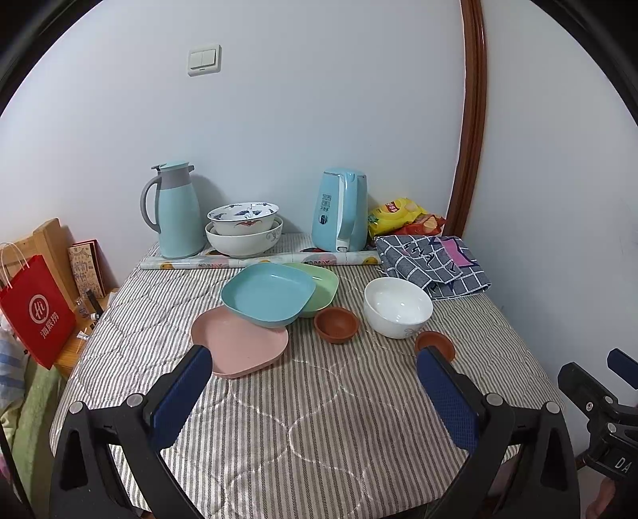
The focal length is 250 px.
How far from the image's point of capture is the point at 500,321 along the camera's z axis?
1.334ft

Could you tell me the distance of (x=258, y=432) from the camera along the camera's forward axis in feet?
0.754

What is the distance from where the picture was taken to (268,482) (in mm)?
181

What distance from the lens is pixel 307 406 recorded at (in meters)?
0.264

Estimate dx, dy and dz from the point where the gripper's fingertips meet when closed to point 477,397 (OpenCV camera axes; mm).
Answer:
(56, 7, -67)

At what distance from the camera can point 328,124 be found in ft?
1.721

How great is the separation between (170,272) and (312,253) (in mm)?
321

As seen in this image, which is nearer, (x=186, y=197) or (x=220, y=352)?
(x=220, y=352)

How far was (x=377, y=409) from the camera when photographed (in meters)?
0.263

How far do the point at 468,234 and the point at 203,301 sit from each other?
2.575ft

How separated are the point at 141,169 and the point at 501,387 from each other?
3.005ft

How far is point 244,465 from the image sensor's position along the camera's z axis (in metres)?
0.194

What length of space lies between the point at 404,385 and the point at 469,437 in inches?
10.43

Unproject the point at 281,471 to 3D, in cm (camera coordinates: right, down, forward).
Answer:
(-3.5, 20.1, 19.4)

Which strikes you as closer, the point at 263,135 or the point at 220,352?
the point at 220,352

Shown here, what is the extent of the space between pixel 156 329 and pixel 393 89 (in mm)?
755

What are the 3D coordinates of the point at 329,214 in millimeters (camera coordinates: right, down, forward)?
(32, -134, 522)

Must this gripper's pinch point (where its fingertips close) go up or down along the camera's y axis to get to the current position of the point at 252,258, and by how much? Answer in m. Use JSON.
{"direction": "up", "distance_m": 0.074}

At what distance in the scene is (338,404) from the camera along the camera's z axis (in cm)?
26.8

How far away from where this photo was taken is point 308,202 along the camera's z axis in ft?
2.068

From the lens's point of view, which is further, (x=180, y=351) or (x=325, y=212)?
(x=325, y=212)

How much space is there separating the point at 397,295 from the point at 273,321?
21.7 cm

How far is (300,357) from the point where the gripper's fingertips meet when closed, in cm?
21.2

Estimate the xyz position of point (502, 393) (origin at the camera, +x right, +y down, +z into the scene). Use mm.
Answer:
(283, 176, 260)

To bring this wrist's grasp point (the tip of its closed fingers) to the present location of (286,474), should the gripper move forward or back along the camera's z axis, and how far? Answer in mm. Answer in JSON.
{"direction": "forward", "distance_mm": 60}
